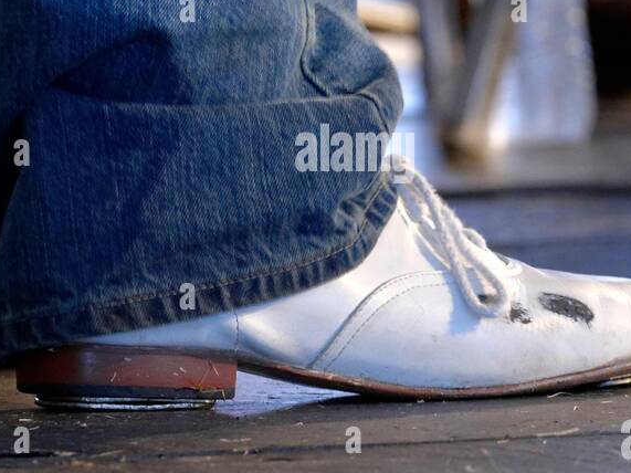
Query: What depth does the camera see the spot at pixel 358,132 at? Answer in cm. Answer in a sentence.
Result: The camera is 132 cm from the spot at pixel 358,132.
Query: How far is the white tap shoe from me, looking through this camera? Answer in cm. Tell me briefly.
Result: Depth: 133 cm.
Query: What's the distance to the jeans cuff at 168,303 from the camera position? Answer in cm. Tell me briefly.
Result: About 129 cm.
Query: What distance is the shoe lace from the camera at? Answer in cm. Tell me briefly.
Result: Approximately 137 cm.
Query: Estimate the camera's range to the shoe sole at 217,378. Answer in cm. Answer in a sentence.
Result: The camera is 132 cm from the shoe sole at 217,378.
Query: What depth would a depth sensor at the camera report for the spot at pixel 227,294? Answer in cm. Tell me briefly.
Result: Approximately 130 cm.
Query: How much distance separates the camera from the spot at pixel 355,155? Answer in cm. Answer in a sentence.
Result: The depth is 132 cm.
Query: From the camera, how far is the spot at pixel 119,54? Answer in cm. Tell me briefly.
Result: Somewhere near 127 cm.
